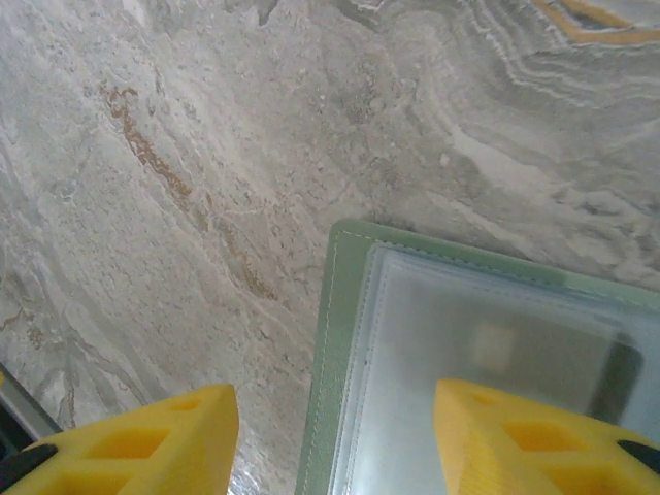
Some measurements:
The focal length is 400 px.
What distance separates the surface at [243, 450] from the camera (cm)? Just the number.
16.3
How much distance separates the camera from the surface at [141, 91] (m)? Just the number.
0.161
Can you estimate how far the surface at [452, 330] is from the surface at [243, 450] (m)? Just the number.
0.112
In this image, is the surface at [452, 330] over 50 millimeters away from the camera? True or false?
True
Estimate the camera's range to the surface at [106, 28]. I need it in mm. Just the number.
167
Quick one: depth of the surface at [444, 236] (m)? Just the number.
0.105
